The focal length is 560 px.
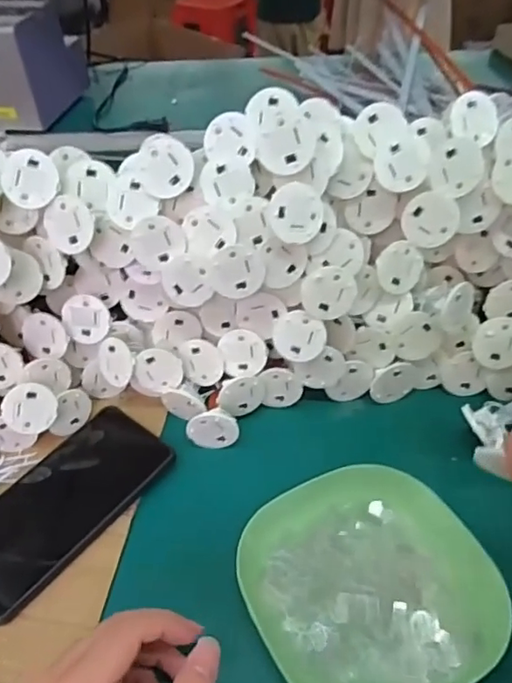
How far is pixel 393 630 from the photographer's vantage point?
324mm

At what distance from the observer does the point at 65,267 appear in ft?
1.332

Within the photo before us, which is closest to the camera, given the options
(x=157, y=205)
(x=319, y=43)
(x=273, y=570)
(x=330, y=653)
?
(x=330, y=653)

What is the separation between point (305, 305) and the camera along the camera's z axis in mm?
411

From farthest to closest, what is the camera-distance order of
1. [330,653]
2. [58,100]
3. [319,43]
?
[319,43] → [58,100] → [330,653]

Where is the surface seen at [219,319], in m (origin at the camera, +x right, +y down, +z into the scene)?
(-0.028, -0.016, 0.428)

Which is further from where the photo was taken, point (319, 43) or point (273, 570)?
point (319, 43)

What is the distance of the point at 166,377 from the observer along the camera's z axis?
0.433m

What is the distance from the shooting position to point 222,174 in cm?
40.1

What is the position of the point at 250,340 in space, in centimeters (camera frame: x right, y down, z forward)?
(-0.5, 0.0, 42.7)

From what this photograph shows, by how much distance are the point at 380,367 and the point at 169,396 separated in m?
0.168

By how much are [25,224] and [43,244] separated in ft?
0.065

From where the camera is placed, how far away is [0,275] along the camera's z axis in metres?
0.371

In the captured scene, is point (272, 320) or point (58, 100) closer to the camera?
point (272, 320)

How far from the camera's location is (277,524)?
14.22 inches

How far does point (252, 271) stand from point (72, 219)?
0.428ft

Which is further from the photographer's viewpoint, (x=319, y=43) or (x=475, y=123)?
(x=319, y=43)

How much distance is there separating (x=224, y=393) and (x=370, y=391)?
118 mm

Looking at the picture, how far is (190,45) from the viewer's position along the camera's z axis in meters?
2.249

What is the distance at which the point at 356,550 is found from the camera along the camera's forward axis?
0.363 meters

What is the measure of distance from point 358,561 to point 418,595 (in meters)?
0.041

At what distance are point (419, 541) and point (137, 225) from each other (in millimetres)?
283

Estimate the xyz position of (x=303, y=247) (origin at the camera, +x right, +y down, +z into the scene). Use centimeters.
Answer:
(3.3, -6.5, 40.2)
